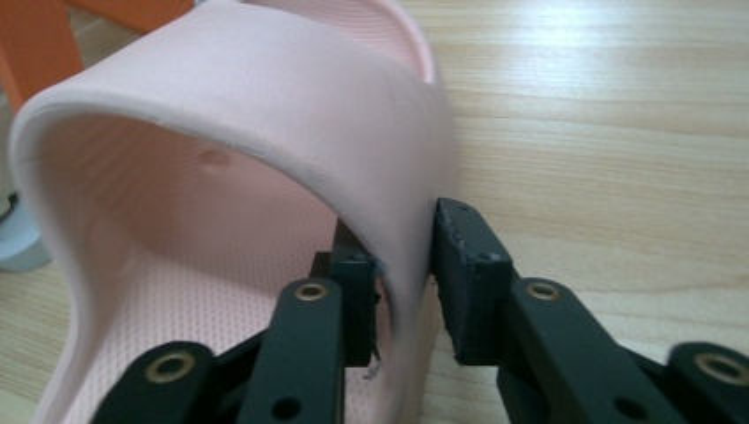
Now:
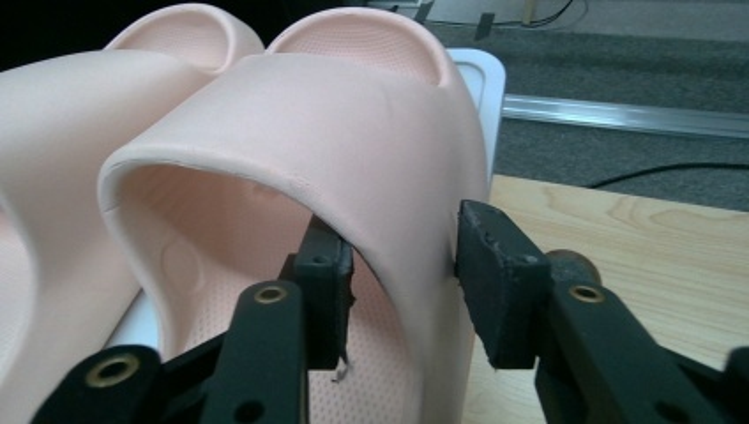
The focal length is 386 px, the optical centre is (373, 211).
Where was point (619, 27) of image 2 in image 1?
out of view
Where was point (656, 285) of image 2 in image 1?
out of view
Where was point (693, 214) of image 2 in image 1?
out of view
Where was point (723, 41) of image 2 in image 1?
out of view
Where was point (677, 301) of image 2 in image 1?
out of view
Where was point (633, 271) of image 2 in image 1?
out of view
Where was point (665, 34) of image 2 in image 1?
out of view
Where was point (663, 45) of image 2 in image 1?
out of view
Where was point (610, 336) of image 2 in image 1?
on the gripper
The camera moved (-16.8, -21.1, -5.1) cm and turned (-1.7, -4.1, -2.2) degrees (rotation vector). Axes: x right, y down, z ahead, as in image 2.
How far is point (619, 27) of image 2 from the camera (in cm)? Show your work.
In image 1: out of view, so can't triangulate
Depth by eye ~ 125.6 cm
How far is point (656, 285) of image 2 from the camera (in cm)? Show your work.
In image 1: out of view, so can't triangulate
Depth by eye ~ 28.0 cm
